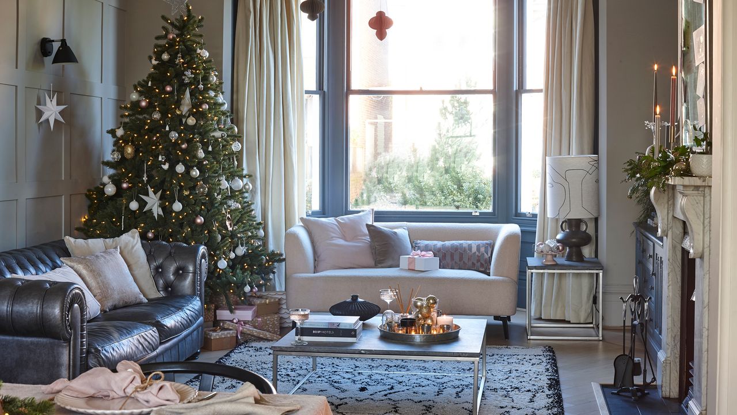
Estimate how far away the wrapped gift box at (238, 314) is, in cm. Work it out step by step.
Edges: (215, 312), (256, 312)
Physical size ≈ 30.7 cm
Size in the image = 256 - 215 = 41 px
Focal length ≈ 700 px
Depth = focal length × physical size / size in the image = 700 × 30.7 / 41 = 524.1 cm
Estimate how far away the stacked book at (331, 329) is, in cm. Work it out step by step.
Edges: (299, 326), (362, 328)
Physical size ≈ 32.9 cm
Size in the image = √((362 - 299)² + (328 - 326)²) = 63 px
Depth = focal length × physical size / size in the image = 700 × 32.9 / 63 = 365.6 cm
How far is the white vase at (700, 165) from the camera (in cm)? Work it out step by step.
Edges: (700, 153), (700, 177)
Physical size ≈ 10.1 cm
Size in the image = 177 - 153 = 24 px
Depth = focal length × physical size / size in the image = 700 × 10.1 / 24 = 294.6 cm
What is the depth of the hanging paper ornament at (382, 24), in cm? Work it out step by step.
Edges: (369, 19), (386, 36)
Physical size ≈ 20.7 cm
Size in the image = √((386 - 369)² + (36 - 19)²) = 24 px
Depth = focal length × physical size / size in the image = 700 × 20.7 / 24 = 603.8 cm
